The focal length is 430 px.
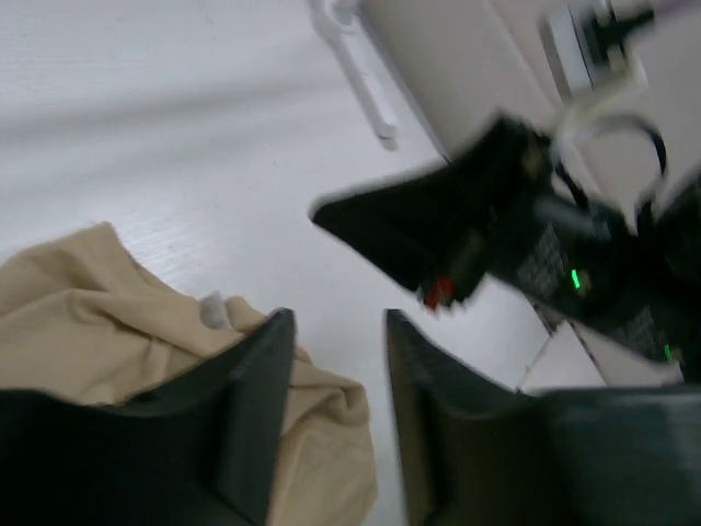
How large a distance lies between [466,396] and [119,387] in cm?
25.7

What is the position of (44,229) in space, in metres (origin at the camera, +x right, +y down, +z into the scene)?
(-0.219, -0.028, 0.300)

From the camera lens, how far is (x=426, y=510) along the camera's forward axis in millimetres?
75

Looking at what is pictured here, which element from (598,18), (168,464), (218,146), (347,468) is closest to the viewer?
(168,464)

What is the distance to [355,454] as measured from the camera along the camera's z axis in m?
0.352

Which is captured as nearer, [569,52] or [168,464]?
[168,464]

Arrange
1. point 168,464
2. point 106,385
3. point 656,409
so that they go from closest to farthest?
1. point 656,409
2. point 168,464
3. point 106,385

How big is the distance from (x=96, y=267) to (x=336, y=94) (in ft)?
1.259

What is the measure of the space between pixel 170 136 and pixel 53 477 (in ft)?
1.310

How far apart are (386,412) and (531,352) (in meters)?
0.280

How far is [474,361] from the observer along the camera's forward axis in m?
0.517

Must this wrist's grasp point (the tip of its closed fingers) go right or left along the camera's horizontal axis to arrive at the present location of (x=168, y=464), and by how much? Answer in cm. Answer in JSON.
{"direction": "left", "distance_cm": 1.8}

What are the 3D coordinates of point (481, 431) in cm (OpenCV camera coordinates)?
(1.3, 1.7, 4.5)

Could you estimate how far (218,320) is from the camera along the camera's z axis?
0.316 m

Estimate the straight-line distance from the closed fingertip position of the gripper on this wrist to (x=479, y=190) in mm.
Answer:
103

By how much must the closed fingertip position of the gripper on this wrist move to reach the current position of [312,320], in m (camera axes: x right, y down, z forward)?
(-0.033, 0.032, 0.254)

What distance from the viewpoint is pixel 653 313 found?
20.2cm

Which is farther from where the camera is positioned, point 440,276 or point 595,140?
point 595,140

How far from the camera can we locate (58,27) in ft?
1.177

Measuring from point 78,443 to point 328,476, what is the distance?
346mm

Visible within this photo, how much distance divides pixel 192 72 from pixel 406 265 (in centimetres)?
32.6

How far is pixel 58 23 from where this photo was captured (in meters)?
0.360

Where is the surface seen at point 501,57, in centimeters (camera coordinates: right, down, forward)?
(20.3, -29.1, 58.5)

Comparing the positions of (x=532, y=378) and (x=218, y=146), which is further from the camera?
(x=532, y=378)

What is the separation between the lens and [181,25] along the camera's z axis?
0.435 metres

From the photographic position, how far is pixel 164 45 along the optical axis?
1.363ft

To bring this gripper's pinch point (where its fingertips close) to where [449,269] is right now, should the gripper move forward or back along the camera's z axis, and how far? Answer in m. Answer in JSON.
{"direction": "forward", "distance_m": 0.068}
